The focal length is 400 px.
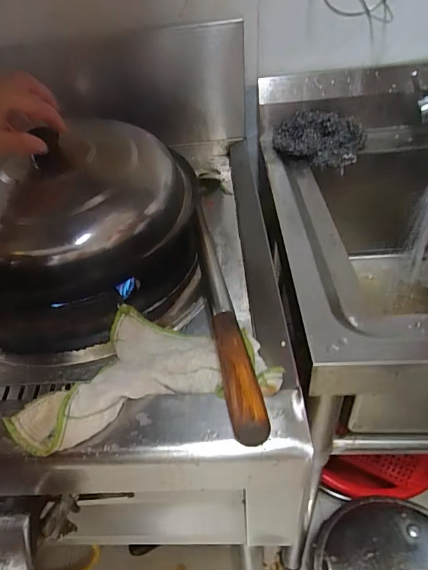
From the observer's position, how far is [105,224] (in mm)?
414

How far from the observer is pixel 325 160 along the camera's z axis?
0.703 metres

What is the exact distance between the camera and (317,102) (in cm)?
75.7

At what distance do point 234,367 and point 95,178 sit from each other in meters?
0.287

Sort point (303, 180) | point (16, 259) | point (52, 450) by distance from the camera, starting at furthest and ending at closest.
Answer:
point (303, 180)
point (16, 259)
point (52, 450)

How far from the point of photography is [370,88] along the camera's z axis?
736 mm

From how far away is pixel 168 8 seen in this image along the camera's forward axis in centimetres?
76.4

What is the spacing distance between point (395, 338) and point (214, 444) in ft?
0.651

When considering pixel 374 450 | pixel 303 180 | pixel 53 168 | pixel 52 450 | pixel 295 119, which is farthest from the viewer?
pixel 295 119

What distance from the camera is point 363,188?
2.599ft

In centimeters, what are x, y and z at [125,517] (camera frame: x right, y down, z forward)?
(-10.3, 26.7, 46.1)

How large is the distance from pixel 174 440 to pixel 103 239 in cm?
21.4

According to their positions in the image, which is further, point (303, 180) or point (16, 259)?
point (303, 180)

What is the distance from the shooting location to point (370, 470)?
891 mm

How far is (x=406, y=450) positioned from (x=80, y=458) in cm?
45.4

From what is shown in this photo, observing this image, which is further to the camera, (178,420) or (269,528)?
(269,528)

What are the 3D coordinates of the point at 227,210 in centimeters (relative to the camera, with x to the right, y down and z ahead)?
(2.0, -11.8, 63.8)

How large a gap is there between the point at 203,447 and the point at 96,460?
85 mm

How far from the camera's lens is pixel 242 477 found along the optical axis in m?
0.327

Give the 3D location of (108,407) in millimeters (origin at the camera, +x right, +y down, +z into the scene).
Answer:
(-87, 100, 328)

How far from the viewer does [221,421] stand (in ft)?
1.067

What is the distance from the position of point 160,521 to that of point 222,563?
59.1 centimetres

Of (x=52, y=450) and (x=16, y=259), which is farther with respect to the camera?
(x=16, y=259)
